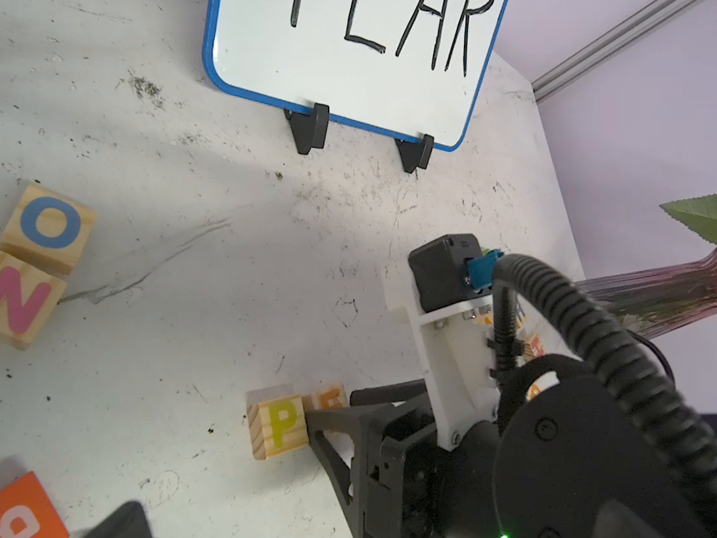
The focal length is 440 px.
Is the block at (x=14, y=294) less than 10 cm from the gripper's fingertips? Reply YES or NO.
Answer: NO.
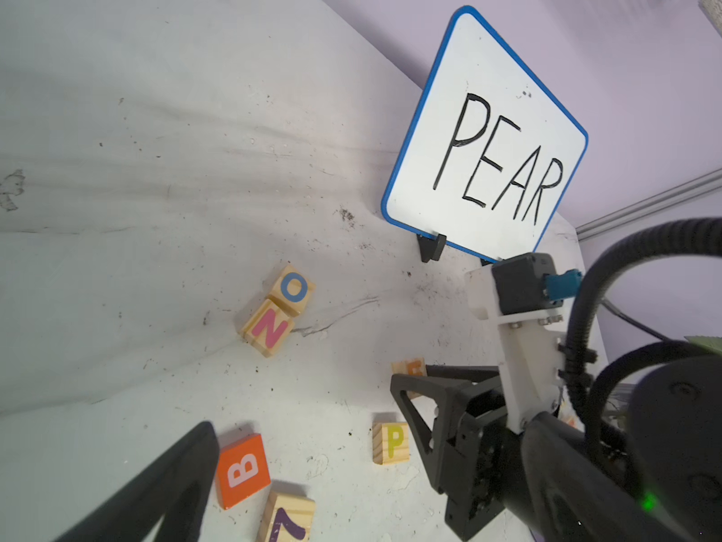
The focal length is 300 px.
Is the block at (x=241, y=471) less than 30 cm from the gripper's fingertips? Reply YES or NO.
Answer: YES.
